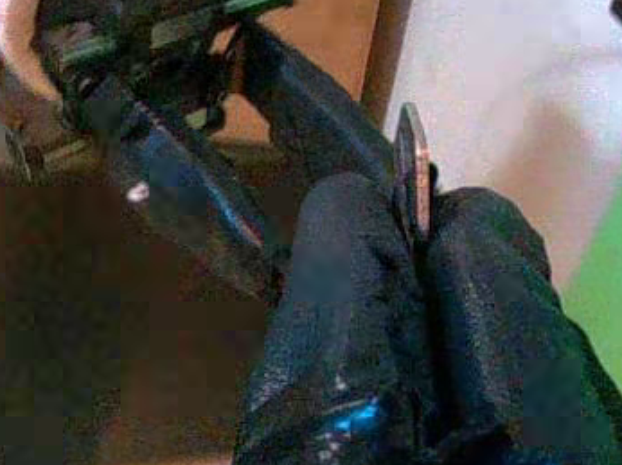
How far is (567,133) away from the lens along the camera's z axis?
435mm

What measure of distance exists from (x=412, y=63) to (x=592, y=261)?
0.293m

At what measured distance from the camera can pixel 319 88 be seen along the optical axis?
0.590ft

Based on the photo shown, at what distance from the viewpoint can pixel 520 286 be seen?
71 millimetres

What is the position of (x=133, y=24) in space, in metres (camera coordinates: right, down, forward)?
(-0.042, -0.050, 0.170)

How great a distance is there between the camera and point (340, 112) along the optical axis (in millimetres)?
172

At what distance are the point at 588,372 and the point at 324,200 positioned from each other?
1.34 inches

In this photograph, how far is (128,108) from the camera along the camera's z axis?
6.16 inches

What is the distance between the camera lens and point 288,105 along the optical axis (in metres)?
0.183

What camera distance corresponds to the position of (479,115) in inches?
21.24

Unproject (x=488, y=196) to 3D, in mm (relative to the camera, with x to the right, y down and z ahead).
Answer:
(24, -5, 96)

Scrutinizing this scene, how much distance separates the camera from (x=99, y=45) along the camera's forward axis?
0.174 m

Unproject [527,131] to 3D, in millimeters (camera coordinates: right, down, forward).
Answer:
(146, -68, 476)

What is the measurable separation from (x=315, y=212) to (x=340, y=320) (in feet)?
0.069

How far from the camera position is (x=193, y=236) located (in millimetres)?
156

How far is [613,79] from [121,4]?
30.8cm
